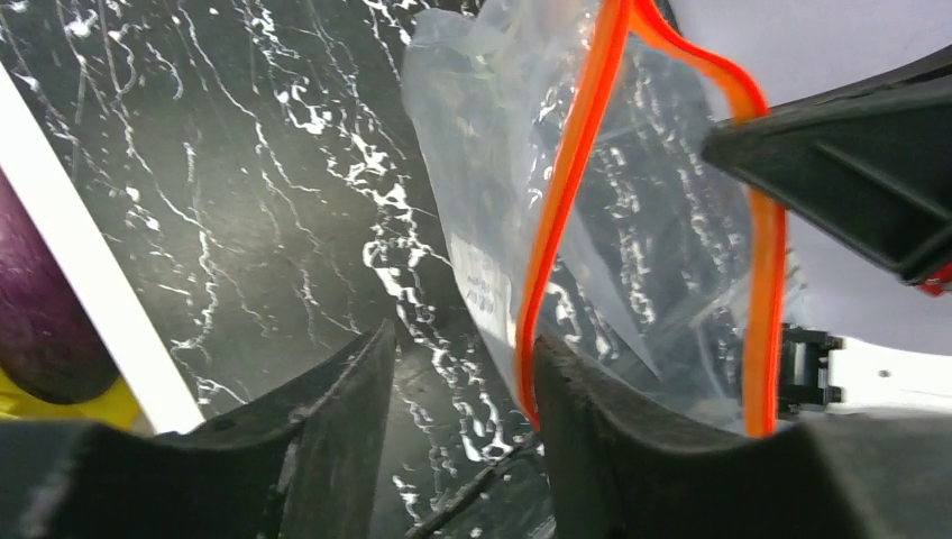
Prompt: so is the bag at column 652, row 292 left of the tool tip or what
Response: no

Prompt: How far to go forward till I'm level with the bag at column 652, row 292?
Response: 25.4 centimeters

